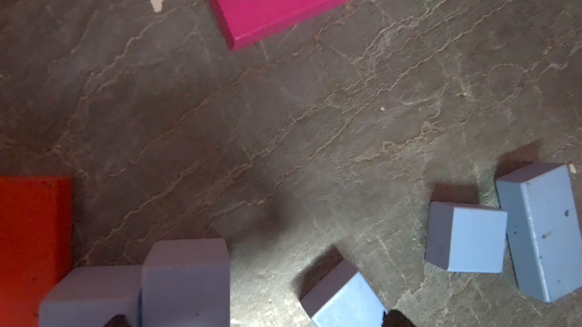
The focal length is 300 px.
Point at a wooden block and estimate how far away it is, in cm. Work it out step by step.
Position in the image: (467, 228)
Endpoints: (463, 271), (469, 204)
Apparent size = sqrt((469 - 463)^2 + (271 - 204)^2) = 67 px
Real size ≈ 2.9 cm
Distance from the camera = focal length * real size / apparent size = 300 * 2.9 / 67 = 13.0 cm
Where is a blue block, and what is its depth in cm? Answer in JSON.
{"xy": [535, 191], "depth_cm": 14.4}
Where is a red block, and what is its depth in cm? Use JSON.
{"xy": [17, 211], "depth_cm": 10.4}
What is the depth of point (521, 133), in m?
0.16
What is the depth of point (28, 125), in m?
0.12
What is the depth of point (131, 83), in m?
0.12
